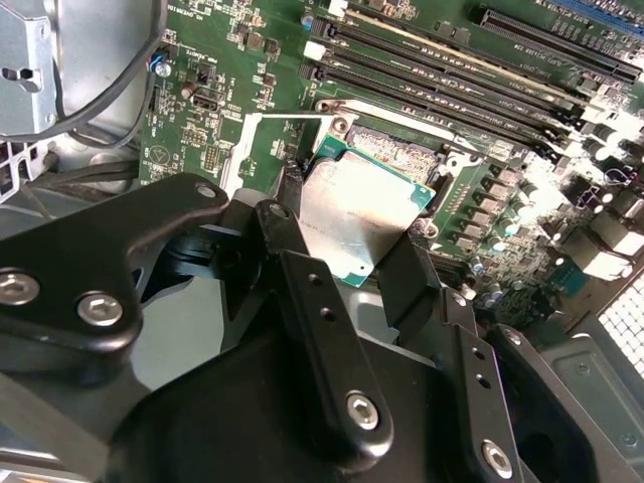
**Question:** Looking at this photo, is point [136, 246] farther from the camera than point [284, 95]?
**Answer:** No.

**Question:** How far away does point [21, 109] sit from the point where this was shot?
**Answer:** 5.6 inches.

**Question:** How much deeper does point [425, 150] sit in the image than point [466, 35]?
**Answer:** 1.3 inches.

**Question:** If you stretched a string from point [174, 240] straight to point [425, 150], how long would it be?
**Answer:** 6.8 inches.

